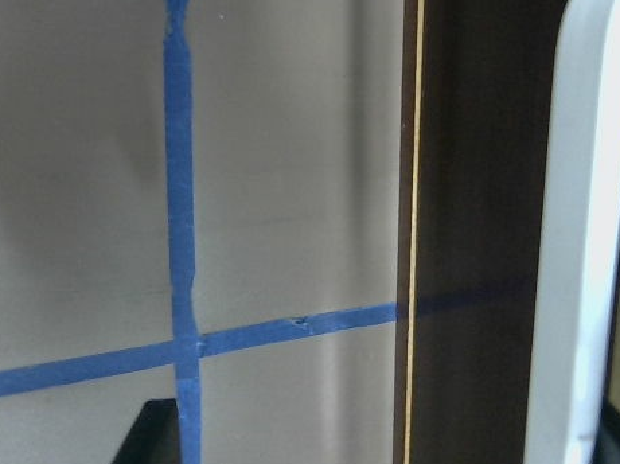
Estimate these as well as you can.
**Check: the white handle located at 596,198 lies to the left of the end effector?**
No

